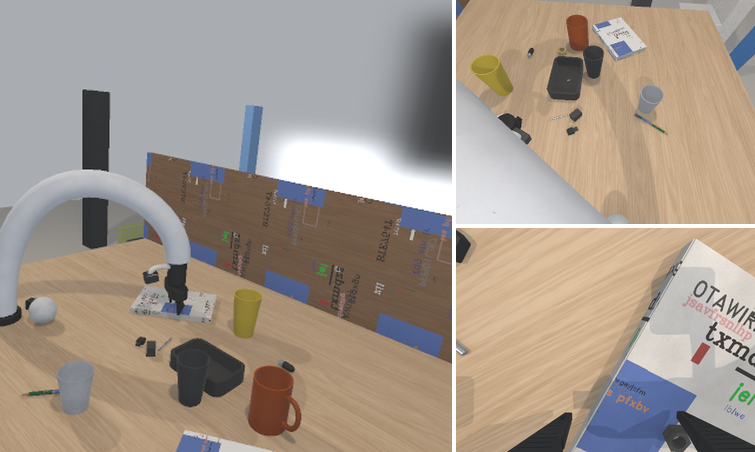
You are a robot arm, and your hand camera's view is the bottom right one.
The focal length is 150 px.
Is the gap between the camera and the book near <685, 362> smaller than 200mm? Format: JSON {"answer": true}
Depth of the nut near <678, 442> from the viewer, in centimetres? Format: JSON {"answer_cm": 11.5}
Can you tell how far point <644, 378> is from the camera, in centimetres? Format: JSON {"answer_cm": 10.8}
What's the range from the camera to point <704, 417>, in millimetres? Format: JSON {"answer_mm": 116}
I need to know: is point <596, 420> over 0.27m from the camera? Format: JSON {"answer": false}
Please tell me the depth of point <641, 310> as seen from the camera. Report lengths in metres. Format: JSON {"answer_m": 0.114}
